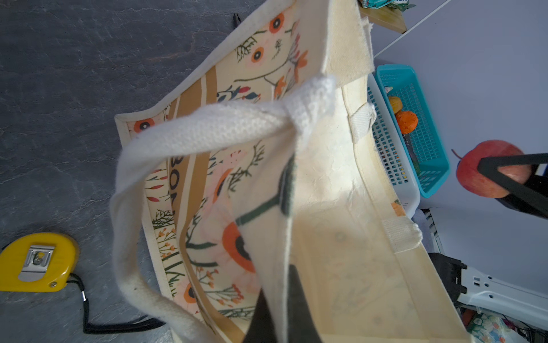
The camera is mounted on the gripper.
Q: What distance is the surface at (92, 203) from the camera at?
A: 250 millimeters
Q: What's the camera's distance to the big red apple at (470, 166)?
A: 231 millimeters
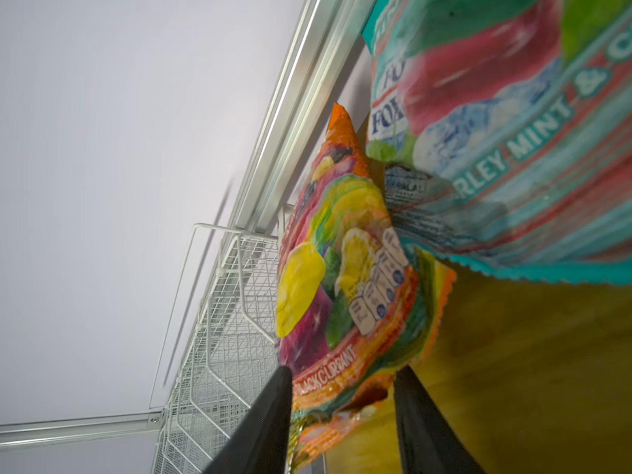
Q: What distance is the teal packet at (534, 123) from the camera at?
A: 55 millimeters
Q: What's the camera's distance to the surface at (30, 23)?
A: 159 millimeters
